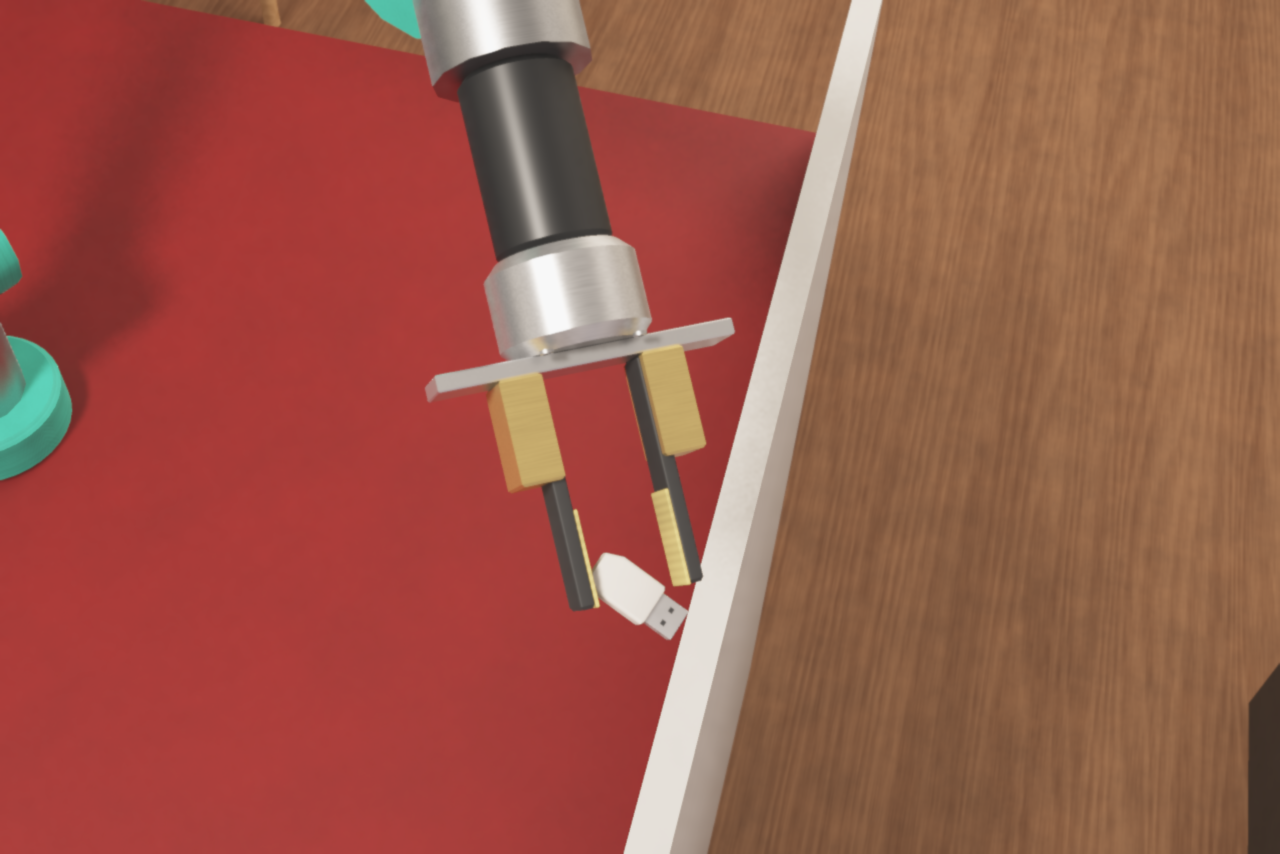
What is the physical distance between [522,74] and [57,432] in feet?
1.909

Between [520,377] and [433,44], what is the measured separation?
0.122 metres

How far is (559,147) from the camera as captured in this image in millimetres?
528

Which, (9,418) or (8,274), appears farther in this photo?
(9,418)

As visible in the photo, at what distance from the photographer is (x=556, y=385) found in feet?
3.415

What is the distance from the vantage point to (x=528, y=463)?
20.40 inches

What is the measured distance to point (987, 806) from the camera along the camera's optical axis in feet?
5.980

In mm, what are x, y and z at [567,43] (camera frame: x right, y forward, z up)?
(-25, 531, 134)

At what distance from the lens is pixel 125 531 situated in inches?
37.66

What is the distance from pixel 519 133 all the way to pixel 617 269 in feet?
0.190

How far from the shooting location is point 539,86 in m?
0.528

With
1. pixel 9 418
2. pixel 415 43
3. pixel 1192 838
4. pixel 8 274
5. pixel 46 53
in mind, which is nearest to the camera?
pixel 8 274

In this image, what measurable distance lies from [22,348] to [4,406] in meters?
0.055

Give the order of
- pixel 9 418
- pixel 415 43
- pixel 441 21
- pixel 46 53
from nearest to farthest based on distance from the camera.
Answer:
pixel 441 21 < pixel 9 418 < pixel 46 53 < pixel 415 43

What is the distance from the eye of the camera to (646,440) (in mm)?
547

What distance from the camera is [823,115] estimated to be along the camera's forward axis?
1005mm

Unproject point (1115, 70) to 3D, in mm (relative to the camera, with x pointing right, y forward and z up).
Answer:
(832, 2666, 624)

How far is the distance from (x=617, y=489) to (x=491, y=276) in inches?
18.59

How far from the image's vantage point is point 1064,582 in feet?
6.624

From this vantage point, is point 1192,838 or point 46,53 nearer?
point 46,53

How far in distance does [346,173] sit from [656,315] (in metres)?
0.272

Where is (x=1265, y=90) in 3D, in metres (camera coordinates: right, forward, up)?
(1.087, 2.648, 0.585)

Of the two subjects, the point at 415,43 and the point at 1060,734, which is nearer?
the point at 1060,734
